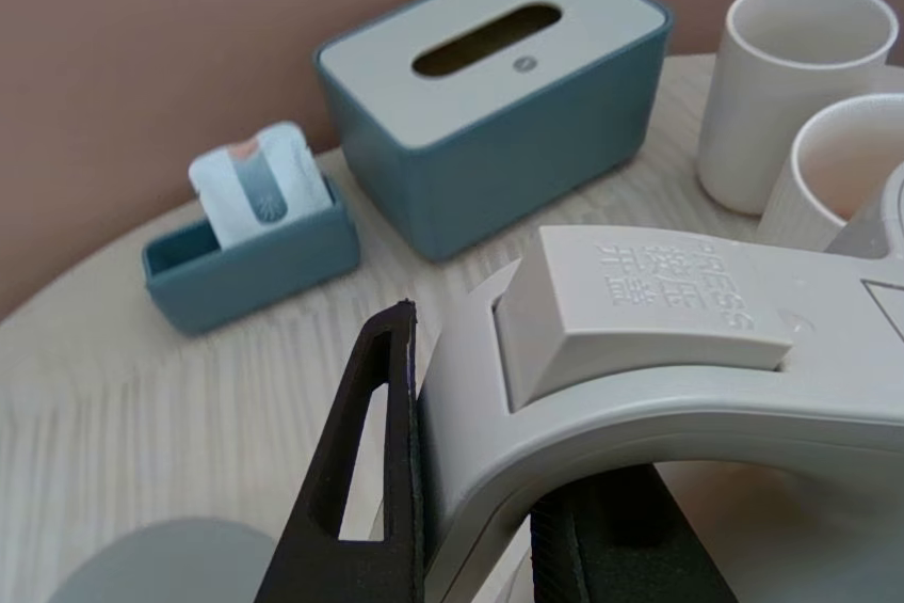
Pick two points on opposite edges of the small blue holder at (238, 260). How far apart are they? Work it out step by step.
Physical span ≈ 11.9 cm
Edges: (151, 297), (350, 214)
Apparent span = √((350 - 151)² + (297 - 214)²) = 216 px
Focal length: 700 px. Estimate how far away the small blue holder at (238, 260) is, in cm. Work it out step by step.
Depth = focal length × physical span / apparent span = 700 × 11.9 / 216 = 38.6 cm
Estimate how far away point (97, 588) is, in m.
0.328
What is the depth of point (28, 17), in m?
0.365
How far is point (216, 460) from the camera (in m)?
0.367
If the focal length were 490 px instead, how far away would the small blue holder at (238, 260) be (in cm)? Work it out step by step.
Depth = focal length × physical span / apparent span = 490 × 11.9 / 216 = 27.0 cm
